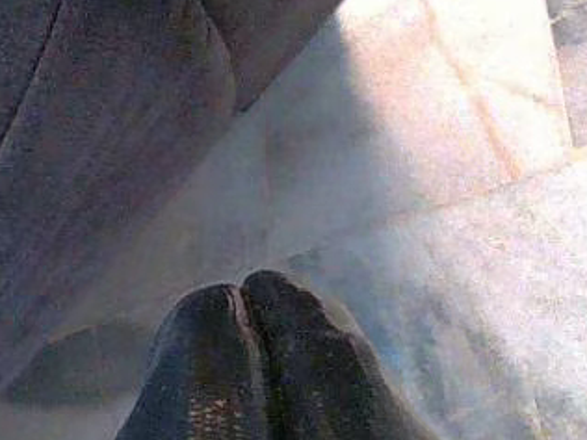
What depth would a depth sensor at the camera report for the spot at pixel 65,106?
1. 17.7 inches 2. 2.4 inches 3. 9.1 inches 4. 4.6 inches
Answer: 3
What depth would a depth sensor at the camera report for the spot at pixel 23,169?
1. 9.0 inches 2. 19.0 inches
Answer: 1
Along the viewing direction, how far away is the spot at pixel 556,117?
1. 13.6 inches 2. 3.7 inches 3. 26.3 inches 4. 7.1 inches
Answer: 3
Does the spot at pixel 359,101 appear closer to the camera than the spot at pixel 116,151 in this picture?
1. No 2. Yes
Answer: 1
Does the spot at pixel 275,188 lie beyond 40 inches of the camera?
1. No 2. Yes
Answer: 1
